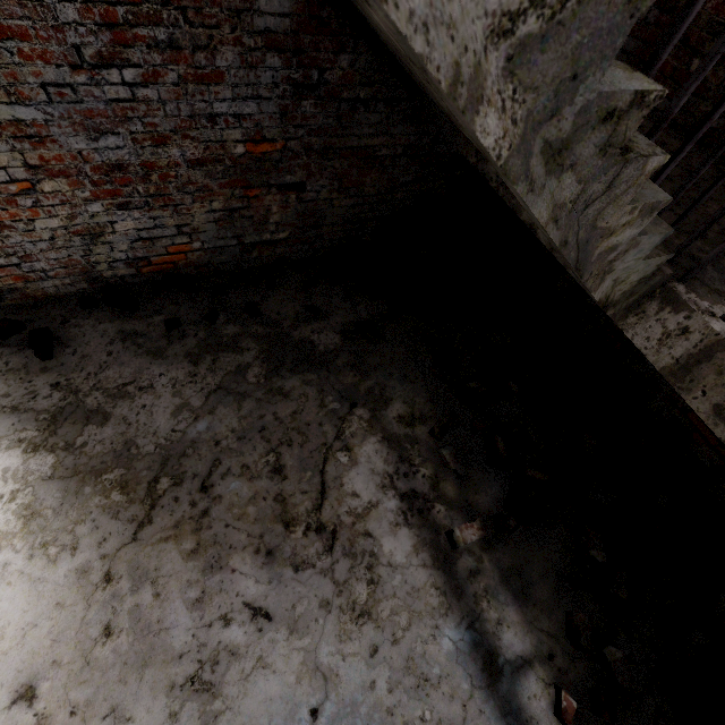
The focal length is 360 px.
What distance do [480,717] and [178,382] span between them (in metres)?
3.07

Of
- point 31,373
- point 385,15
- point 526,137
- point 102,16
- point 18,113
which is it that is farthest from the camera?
point 31,373

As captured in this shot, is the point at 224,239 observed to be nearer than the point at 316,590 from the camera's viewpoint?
No

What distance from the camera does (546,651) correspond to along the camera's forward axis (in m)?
2.37

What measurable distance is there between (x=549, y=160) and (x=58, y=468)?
328cm

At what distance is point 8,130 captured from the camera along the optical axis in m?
2.23

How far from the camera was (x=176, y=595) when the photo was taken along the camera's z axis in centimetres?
224

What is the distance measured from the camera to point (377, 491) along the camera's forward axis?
277 centimetres

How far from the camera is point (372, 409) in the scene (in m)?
3.13

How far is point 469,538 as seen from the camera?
8.51ft

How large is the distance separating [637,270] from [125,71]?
3.01 metres

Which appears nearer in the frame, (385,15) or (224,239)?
(385,15)

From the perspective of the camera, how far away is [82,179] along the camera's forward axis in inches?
102

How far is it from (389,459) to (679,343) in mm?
1959

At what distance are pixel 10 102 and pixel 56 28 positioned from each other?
521 millimetres

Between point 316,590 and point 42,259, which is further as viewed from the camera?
point 42,259

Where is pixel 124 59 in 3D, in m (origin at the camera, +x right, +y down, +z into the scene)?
(-1.42, -1.80, 2.16)

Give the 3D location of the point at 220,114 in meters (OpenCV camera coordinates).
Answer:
(-1.01, -1.76, 2.57)

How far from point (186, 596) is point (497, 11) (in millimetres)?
2907

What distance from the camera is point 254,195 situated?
3162mm

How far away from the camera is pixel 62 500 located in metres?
2.43

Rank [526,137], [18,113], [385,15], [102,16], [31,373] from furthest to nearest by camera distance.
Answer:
[31,373], [18,113], [102,16], [526,137], [385,15]

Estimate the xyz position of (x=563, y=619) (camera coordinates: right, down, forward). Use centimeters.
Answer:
(138, 176, 249)
